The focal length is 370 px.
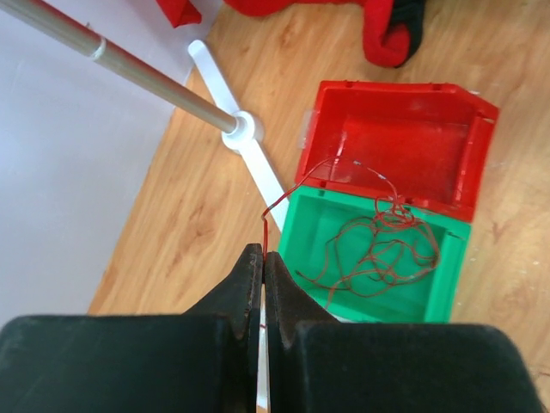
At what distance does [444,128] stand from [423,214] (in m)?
0.131

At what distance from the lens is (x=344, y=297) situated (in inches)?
16.49

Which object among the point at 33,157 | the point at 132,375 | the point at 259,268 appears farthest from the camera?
the point at 33,157

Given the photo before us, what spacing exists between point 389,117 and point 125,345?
0.457 metres

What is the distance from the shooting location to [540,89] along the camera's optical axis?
38.8cm

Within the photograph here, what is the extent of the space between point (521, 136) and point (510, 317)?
0.611 feet

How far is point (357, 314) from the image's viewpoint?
360 mm

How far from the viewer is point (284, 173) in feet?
1.674

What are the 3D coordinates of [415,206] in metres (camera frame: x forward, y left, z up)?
(0.352, -0.132, 0.000)

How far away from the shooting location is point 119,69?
1.115 ft

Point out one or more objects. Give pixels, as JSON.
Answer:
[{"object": "green bin", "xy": [376, 314]}, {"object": "red strand", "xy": [286, 194]}]

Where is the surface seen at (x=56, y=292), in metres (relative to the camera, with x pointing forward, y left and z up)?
(0.583, 0.352, -0.137)

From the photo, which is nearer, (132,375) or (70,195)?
(132,375)

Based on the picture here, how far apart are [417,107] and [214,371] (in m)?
0.418

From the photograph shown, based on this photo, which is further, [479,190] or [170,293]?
[170,293]

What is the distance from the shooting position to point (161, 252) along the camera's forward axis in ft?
1.931

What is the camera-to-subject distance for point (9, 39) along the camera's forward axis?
403mm

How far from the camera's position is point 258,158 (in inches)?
20.00
